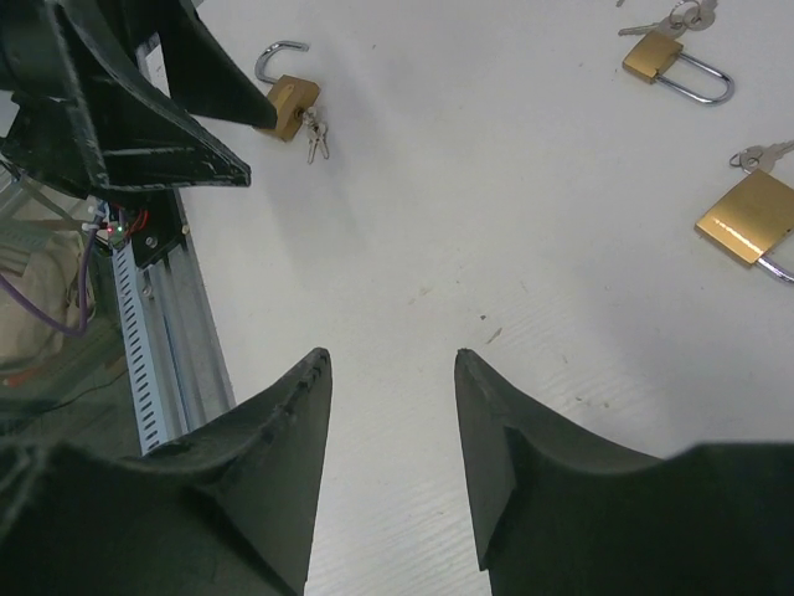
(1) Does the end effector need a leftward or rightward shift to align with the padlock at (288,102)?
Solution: left
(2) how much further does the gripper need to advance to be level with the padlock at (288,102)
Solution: around 38 cm
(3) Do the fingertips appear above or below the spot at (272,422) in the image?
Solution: above
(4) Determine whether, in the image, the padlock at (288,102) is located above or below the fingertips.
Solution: above
